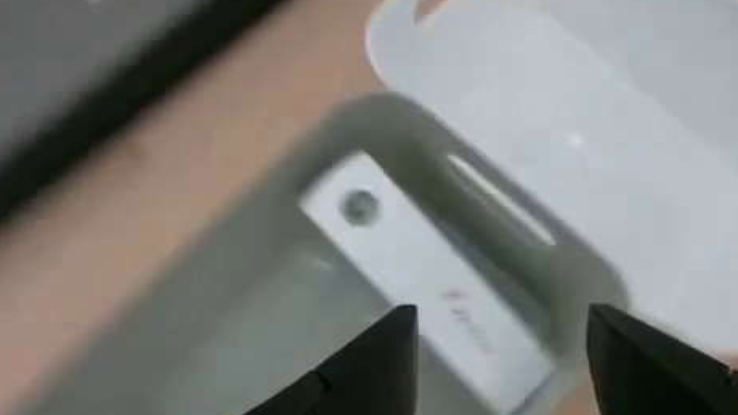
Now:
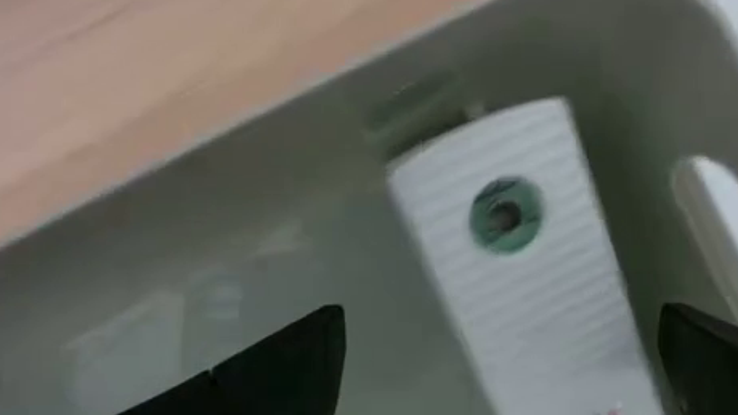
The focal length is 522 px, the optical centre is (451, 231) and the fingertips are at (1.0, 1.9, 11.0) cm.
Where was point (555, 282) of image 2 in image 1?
[399, 232]
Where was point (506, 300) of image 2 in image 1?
[377, 246]
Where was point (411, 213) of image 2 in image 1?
[317, 219]
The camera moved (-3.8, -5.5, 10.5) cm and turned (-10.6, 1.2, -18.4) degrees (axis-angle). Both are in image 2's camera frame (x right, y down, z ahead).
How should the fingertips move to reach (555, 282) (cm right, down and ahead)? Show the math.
Same point in image 1: (399, 232)
Lens distortion: small
With the camera's turn undone = (399, 232) rotated by (10.6, -1.2, 18.4) degrees = (405, 117)
Shift in y = 117 − 282 = -165 px
Pixels from centre = 117 − 231 = -114 px
Depth = (focal length × move down − pixels from centre × move ahead) / shift = (522 × (-5.5) − (-114) × 10.5) / (-165) = (-2871 − (-1197)) / (-165) = -1674 / (-165) = 10.1 cm
Right of the camera = (x − centre x) × depth / focal length = (555 − 451) × 10.1 / 522 = 2.0 cm
Down from the camera = (y − centre y) × depth / focal length = (282 − 231) × 10.1 / 522 = 1.0 cm
Offset = (right, down, depth) − fingertips = (2.0, 1.0, 10.1) − (1.0, 1.9, 11.0) = (1.0, -0.9, -0.9) cm
Between the fingers? maybe
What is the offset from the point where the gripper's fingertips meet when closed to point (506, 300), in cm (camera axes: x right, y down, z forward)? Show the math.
Same point in image 1: (377, 246)
Lens distortion: small
With the camera's turn undone = (377, 246) rotated by (10.6, -1.2, 18.4) degrees = (379, 124)
Shift in y = 124 − 300 = -176 px
Pixels from centre = 124 − 231 = -107 px
Depth = (focal length × move down − pixels from centre × move ahead) / shift = (522 × (-5.5) − (-107) × 10.5) / (-176) = (-2871 − (-1123.5)) / (-176) = -1747.5 / (-176) = 9.9 cm
Right of the camera = (x − centre x) × depth / focal length = (506 − 451) × 9.9 / 522 = 1.0 cm
Down from the camera = (y − centre y) × depth / focal length = (300 − 231) × 9.9 / 522 = 1.3 cm
Offset = (right, down, depth) − fingertips = (1.0, 1.3, 9.9) − (1.0, 1.9, 11.0) = (0.0, -0.6, -1.1) cm
Between the fingers? yes
